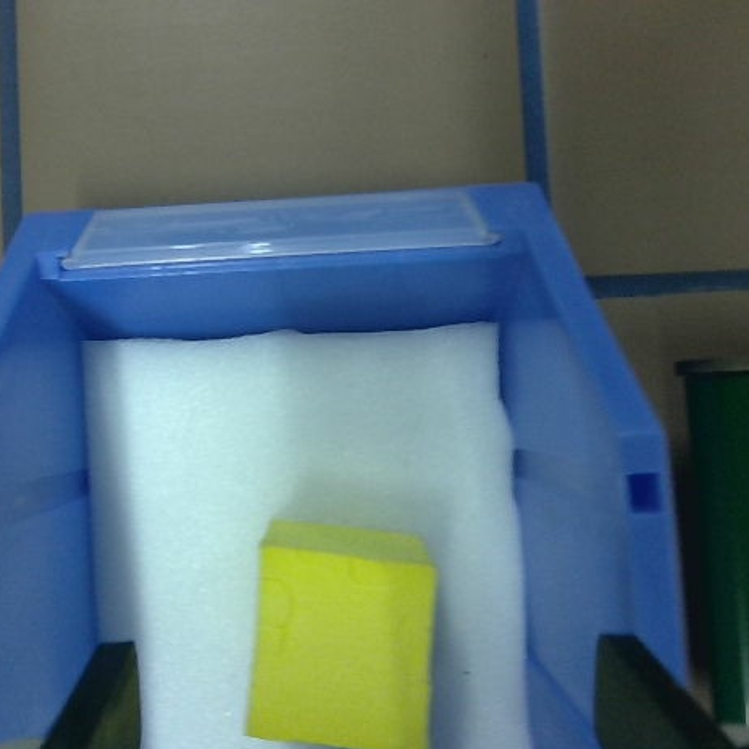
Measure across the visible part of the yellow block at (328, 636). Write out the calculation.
Actual span ~ 5.6 cm
Edge pixels: (258, 631), (432, 645)
Apparent span = sqrt((432 - 258)**2 + (645 - 631)**2) = 175 px
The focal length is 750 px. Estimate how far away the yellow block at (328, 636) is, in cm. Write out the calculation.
Distance from the camera = focal length * actual span / apparent span = 750 * 5.6 / 175 = 24.0 cm
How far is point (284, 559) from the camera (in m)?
0.24
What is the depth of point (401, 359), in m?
0.30
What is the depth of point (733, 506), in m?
0.26
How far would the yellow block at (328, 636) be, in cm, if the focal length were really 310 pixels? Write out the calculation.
Distance from the camera = focal length * actual span / apparent span = 310 * 5.6 / 175 = 9.9 cm
